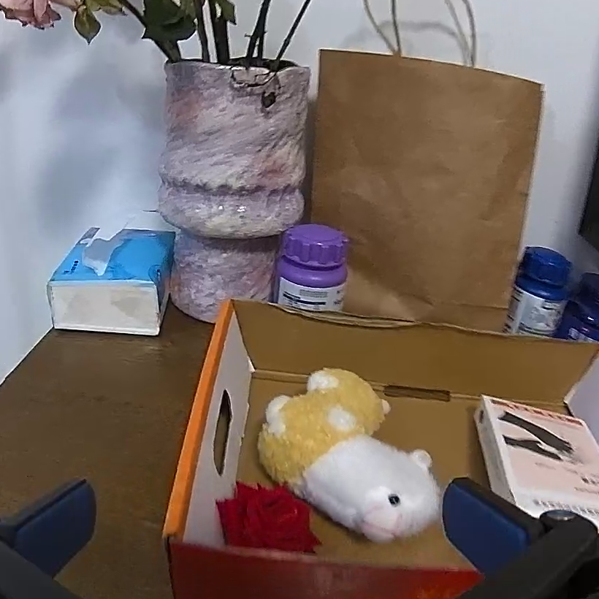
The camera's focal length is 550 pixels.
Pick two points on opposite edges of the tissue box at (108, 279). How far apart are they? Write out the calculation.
Physical size ≈ 9.0 cm
Opposite edges: (105, 332), (112, 235)
Apparent size = sqrt((112 - 105)^2 + (332 - 235)^2) = 97 px
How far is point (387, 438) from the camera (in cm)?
39.6
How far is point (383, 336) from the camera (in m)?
0.418
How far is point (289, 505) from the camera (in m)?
0.286
